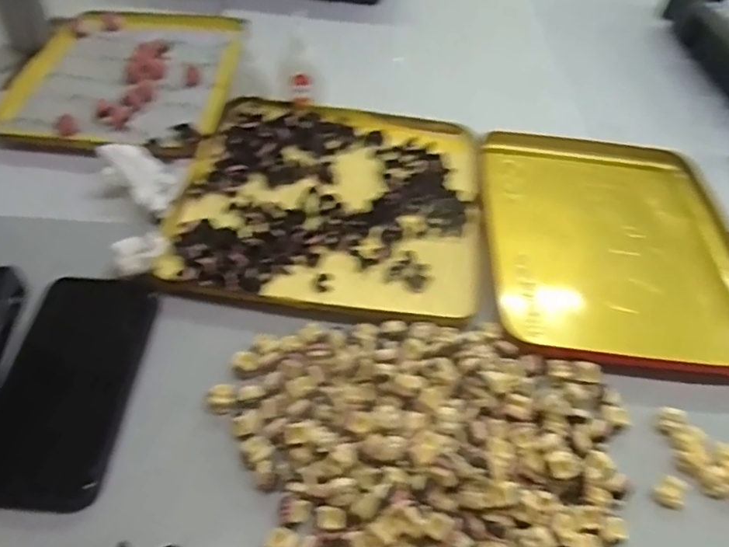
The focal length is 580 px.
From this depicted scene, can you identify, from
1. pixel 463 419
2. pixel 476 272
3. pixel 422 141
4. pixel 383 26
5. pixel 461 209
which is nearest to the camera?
pixel 463 419

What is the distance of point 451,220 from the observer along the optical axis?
0.486 metres

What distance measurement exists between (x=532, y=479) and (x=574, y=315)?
152 millimetres

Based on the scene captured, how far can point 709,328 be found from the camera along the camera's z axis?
435mm

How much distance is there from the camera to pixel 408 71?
69.8 centimetres

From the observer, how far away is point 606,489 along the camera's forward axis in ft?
1.110

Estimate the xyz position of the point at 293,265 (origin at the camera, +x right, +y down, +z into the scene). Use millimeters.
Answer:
(-54, -6, 436)

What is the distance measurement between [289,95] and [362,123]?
7.8cm

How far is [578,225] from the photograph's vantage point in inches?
20.06

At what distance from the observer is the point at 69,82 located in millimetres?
597

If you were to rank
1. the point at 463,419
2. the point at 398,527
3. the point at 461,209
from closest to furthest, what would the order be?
the point at 398,527 → the point at 463,419 → the point at 461,209

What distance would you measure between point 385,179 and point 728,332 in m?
0.289

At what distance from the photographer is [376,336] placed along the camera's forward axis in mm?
393

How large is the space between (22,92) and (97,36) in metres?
0.140

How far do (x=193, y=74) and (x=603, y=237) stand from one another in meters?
0.425

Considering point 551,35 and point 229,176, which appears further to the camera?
point 551,35

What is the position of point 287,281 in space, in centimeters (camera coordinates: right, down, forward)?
(-5.6, 0.6, 42.4)

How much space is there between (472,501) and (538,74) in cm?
59.0

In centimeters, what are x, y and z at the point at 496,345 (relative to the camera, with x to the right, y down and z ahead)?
(8.9, 4.9, 39.8)

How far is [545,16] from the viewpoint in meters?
0.800

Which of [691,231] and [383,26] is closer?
[691,231]

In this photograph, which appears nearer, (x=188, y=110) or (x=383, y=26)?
(x=188, y=110)

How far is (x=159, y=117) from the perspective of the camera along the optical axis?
55.1 cm
